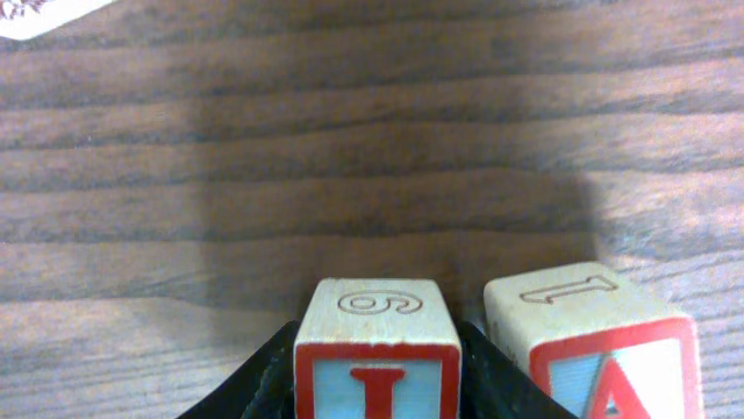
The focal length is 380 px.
camera range to the block at [378, 350] = 6.8 cm
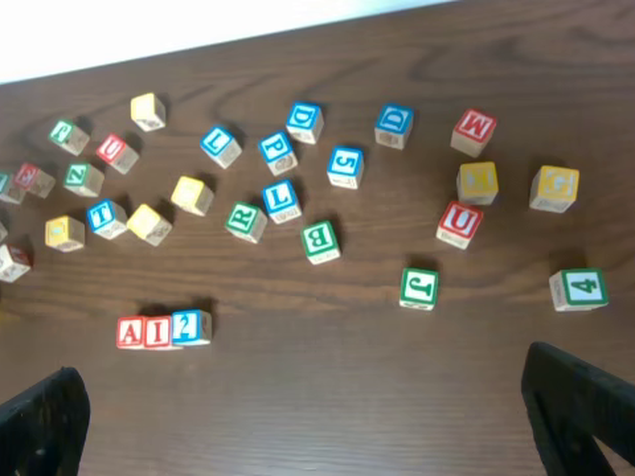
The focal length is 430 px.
camera range to the block at [554, 180] = 37.8 cm
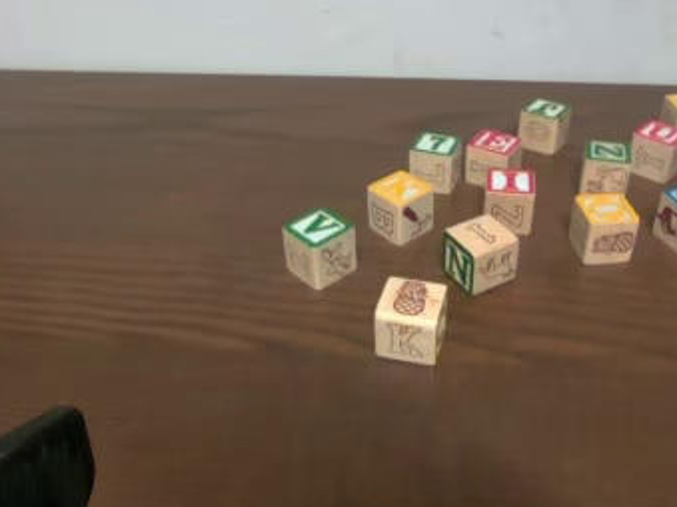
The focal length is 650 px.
camera range to the cube at [320, 244] = 35.1 cm
